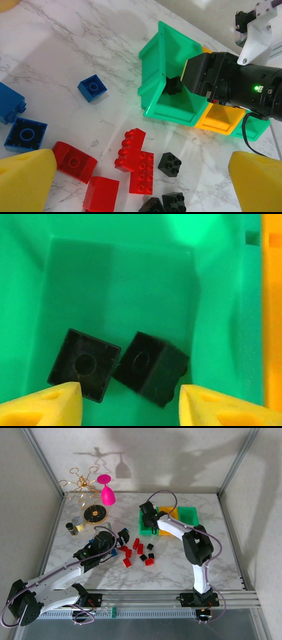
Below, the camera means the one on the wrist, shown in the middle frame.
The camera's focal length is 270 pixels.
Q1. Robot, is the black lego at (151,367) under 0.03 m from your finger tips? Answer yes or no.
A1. no

